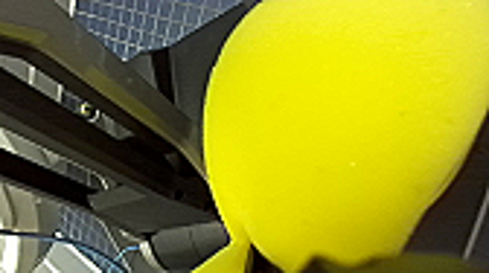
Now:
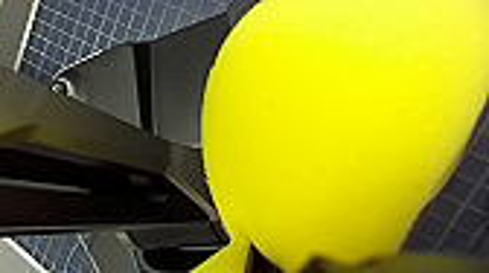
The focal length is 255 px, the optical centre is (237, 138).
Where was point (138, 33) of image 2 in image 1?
[161, 38]
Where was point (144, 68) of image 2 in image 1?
[165, 74]
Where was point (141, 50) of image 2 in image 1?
[160, 57]
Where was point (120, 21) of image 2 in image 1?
[145, 30]
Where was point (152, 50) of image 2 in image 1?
[172, 55]
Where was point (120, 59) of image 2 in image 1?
[141, 69]
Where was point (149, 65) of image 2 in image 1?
[171, 70]
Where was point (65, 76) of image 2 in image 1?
hidden
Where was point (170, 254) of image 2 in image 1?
hidden
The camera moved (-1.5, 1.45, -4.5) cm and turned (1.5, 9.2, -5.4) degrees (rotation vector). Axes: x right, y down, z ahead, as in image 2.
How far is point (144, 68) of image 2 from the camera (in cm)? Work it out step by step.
Match in image 1: (165, 74)
Lens distortion: small
Without the rotation = (165, 74) rotated by (-1.5, -9.2, 5.4) degrees = (126, 69)
Shift in x = 126 - 144 = -18 px
Pixels from centre = 126 - 237 = -111 px
Depth = (focal length × move right - pixels from centre × move ahead) / shift = (255 × (-1.5) - (-111) × (-4.5)) / (-18) = (-382.5 - 499.5) / (-18) = -882 / (-18) = 49.0 cm
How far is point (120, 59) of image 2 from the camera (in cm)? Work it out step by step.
Match in image 1: (141, 69)
Lens distortion: small
Without the rotation = (141, 69) rotated by (-1.5, -9.2, 5.4) degrees = (99, 60)
Shift in x = 99 - 120 = -21 px
Pixels from centre = 99 - 237 = -138 px
Depth = (focal length × move right - pixels from centre × move ahead) / shift = (255 × (-1.5) - (-138) × (-4.5)) / (-21) = (-382.5 - 621) / (-21) = -1003.5 / (-21) = 47.8 cm
